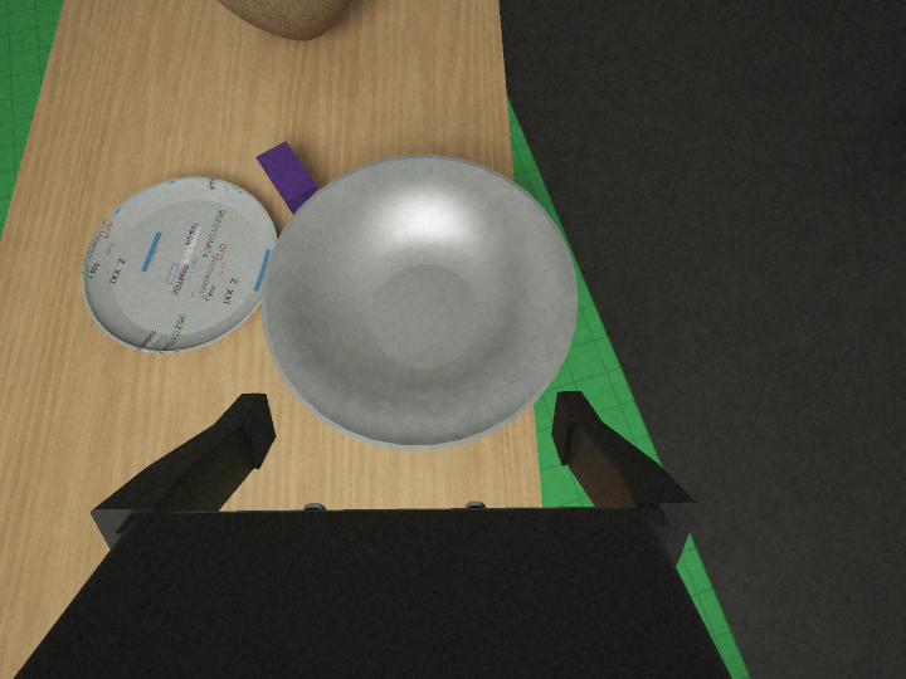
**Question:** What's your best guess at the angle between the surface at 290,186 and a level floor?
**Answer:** 0°

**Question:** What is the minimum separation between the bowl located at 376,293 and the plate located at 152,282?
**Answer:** 3.4cm

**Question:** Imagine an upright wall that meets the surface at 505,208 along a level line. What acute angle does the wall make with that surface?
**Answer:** 29°

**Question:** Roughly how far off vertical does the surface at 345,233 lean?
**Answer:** 42°

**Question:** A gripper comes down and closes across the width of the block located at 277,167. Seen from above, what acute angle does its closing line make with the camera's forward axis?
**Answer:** 56°

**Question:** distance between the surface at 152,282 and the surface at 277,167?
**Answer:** 12.8cm

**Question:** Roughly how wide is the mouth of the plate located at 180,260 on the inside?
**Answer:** 14.1cm

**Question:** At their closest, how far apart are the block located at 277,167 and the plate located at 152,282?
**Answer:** 1.5cm

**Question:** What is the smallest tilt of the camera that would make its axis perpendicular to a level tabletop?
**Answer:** 16°

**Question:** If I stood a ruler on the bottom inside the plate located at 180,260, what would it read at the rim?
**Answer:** 0.8cm

